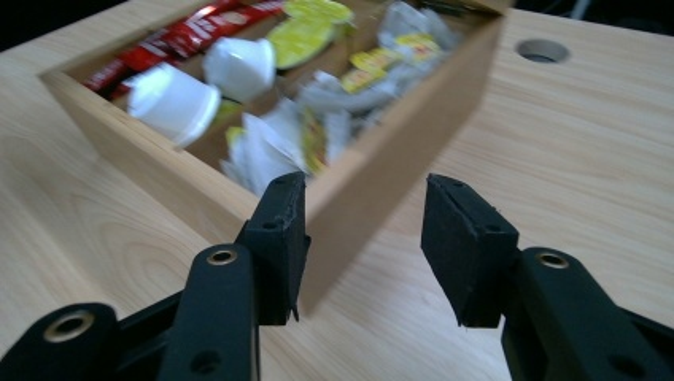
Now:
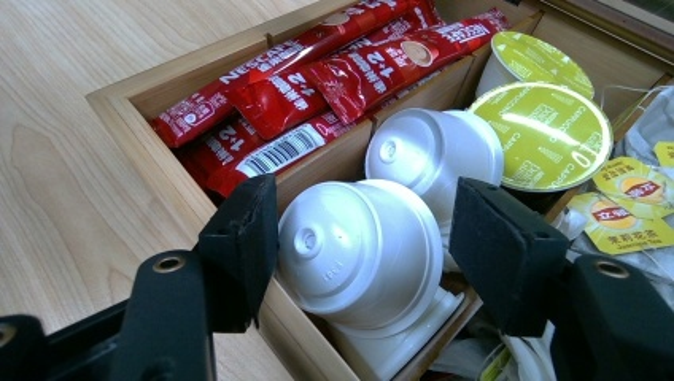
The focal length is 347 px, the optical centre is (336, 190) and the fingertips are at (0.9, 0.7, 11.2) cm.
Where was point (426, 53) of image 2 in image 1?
[240, 17]
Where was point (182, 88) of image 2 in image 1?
[96, 64]
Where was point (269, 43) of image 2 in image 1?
[150, 35]
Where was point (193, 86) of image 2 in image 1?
[101, 62]
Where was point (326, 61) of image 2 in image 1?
[173, 29]
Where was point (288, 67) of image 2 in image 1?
[155, 39]
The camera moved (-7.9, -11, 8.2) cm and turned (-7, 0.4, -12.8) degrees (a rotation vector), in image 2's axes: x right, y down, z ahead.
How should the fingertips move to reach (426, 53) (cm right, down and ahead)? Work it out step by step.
In image 1: (240, 17)
Lens distortion: small
Corrected for the turn = (240, 17) rotated by (7, -0.4, 12.8) degrees = (279, -59)
Parallax in x = 279 - 426 = -147 px
Pixels from centre = 279 - 336 = -57 px
Depth = (focal length * move right - pixels from centre * move ahead) / parallax = (347 * (-7.9) - (-57) * 8.2) / (-147) = (-2741.3 - (-467.4)) / (-147) = -2273.9 / (-147) = 15.5 cm
Right of the camera = (x - centre x) * depth / focal length = (426 - 336) * 15.5 / 347 = 4.0 cm
Down from the camera = (y - centre y) * depth / focal length = (53 - 190) * 15.5 / 347 = -6.1 cm
From the fingertips = (right, down, depth) - fingertips = (4.0, -6.1, 15.5) - (0.9, 0.7, 11.2) = (3.1, -6.8, 4.3) cm
Between the fingers? no
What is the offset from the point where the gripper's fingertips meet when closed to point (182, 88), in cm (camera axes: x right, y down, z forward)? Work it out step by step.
In image 1: (96, 64)
Lens distortion: small
Corrected for the turn = (96, 64) rotated by (7, -0.4, 12.8) degrees = (118, -42)
Parallax in y = -42 - 88 = -130 px
Pixels from centre = -42 - 190 = -232 px
Depth = (focal length * move down - pixels from centre * move ahead) / parallax = (347 * (-11) - (-232) * 8.2) / (-130) = (-3817 - (-1902.4)) / (-130) = -1914.6 / (-130) = 14.7 cm
Right of the camera = (x - centre x) * depth / focal length = (182 - 336) * 14.7 / 347 = -6.5 cm
Down from the camera = (y - centre y) * depth / focal length = (88 - 190) * 14.7 / 347 = -4.3 cm
From the fingertips = (right, down, depth) - fingertips = (-6.5, -4.3, 14.7) - (0.9, 0.7, 11.2) = (-7.4, -5.0, 3.5) cm
Between the fingers? no
